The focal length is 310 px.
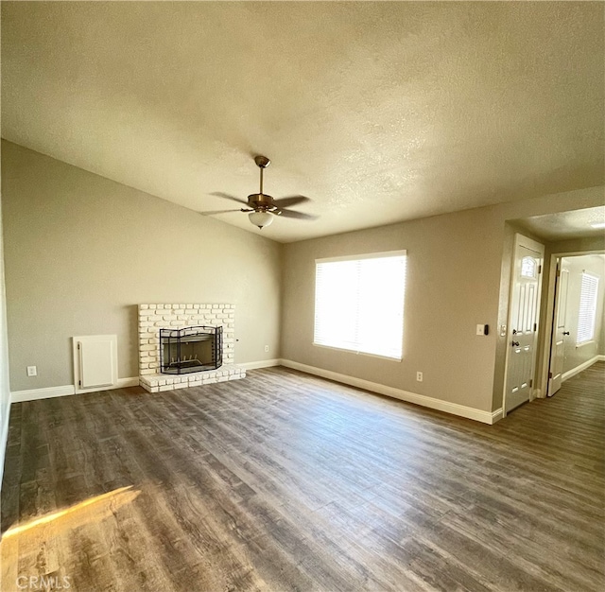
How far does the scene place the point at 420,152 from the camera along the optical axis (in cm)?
273

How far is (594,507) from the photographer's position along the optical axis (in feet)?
7.03

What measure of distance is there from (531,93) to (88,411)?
16.9 feet

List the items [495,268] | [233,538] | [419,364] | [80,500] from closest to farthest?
[233,538] → [80,500] → [495,268] → [419,364]

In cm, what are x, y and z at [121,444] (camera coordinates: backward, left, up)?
(-294, 173, -141)

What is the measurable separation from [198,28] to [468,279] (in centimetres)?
355

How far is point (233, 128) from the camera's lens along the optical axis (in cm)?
282

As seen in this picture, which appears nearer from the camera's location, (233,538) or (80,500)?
(233,538)

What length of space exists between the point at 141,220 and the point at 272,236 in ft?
7.58

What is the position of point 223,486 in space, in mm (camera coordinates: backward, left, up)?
(-2299, 588, -1420)

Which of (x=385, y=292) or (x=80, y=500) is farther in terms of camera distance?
(x=385, y=292)

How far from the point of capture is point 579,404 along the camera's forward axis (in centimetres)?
431

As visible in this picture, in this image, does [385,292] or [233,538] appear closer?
[233,538]

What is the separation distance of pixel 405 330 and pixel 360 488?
2.51m

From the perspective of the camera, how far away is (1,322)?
107 inches

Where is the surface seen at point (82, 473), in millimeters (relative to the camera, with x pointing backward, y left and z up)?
(-2459, 1753, -1413)

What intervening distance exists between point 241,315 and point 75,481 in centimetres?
377

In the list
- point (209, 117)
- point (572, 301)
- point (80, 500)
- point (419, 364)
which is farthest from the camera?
point (572, 301)

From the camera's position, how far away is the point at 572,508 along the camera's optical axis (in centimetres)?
212

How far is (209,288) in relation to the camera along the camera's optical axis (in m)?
5.52

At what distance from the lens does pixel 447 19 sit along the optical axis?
160cm

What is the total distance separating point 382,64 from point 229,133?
1.57 meters

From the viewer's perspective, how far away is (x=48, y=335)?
164 inches
